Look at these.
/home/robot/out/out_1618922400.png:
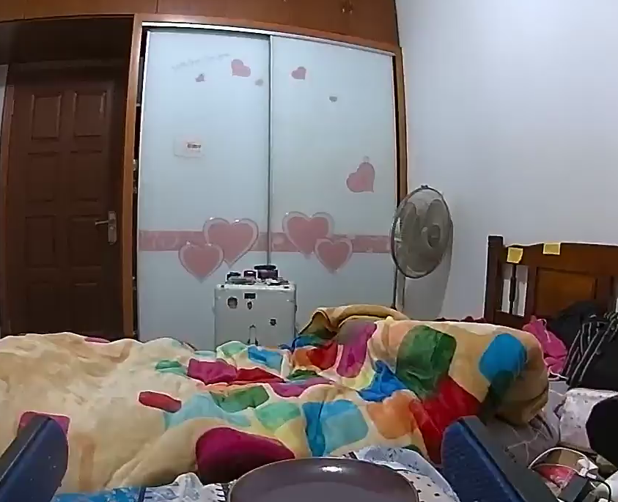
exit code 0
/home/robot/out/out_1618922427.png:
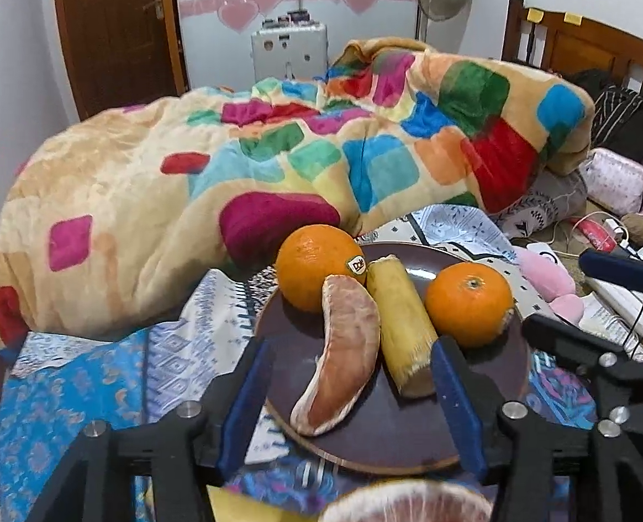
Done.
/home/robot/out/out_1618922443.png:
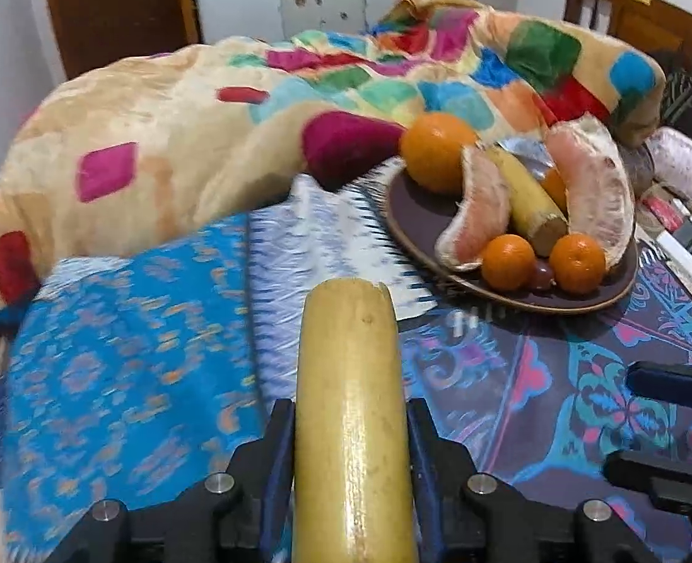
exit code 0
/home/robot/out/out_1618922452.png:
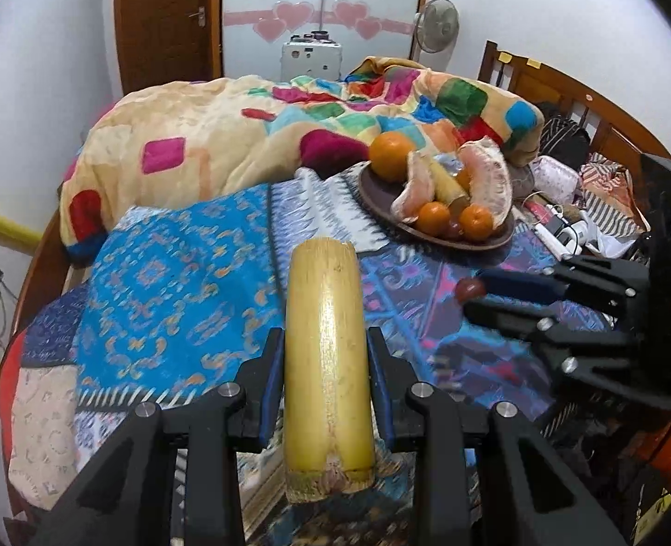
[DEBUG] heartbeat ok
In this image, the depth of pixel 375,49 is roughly 164 centimetres.
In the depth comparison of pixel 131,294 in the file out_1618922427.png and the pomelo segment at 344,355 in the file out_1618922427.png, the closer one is the pomelo segment at 344,355 in the file out_1618922427.png.
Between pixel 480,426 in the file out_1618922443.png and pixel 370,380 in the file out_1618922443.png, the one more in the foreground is pixel 370,380 in the file out_1618922443.png.
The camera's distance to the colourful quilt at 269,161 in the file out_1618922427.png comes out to 53 centimetres.
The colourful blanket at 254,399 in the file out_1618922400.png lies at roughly 85 centimetres from the camera.
